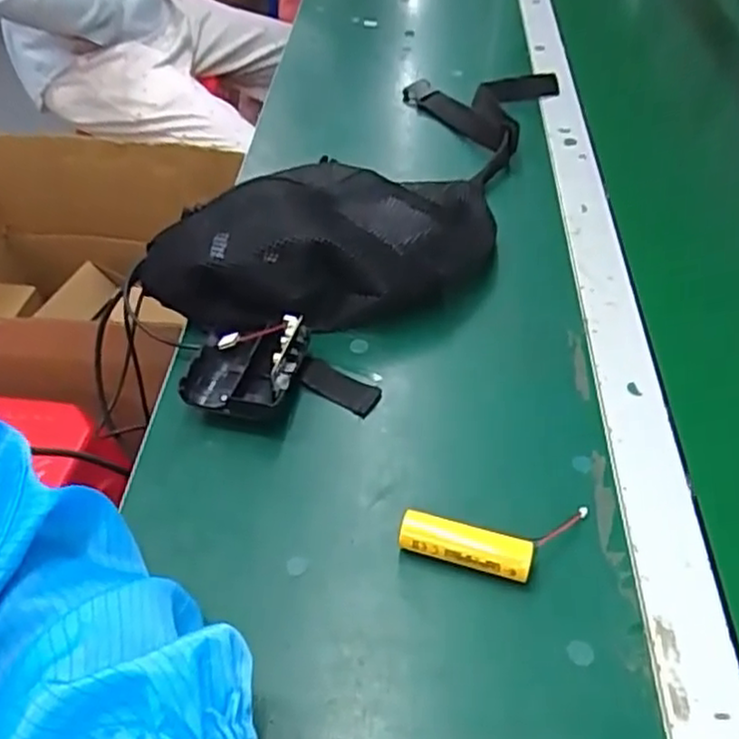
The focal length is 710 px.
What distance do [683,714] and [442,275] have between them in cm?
31.5

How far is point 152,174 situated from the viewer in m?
1.15

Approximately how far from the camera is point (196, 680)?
269 mm

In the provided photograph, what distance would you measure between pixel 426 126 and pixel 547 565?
1.641 feet

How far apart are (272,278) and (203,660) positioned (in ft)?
0.96

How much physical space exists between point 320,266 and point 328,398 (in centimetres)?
9.4

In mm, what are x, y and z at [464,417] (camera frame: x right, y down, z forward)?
(63, 32, 473)

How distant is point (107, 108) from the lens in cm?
130.5

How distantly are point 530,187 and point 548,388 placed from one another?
24.7 centimetres

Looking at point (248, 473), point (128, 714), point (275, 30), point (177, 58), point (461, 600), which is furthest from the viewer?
point (275, 30)

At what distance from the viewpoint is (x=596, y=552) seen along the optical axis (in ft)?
1.32

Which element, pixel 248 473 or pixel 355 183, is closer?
pixel 248 473

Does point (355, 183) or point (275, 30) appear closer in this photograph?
point (355, 183)

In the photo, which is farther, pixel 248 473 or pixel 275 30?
pixel 275 30

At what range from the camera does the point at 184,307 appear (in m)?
0.53

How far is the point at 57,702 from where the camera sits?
24.4cm

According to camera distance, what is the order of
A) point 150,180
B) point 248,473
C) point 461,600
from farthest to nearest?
point 150,180
point 248,473
point 461,600

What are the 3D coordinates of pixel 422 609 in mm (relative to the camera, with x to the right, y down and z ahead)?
(28, 128, 382)

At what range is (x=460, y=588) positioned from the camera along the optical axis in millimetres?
392

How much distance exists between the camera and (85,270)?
1237mm

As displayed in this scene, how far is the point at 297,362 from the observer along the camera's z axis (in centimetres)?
47.5

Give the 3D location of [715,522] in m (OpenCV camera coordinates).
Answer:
(0.509, 0.224, 1.047)

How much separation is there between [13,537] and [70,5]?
47.70 inches
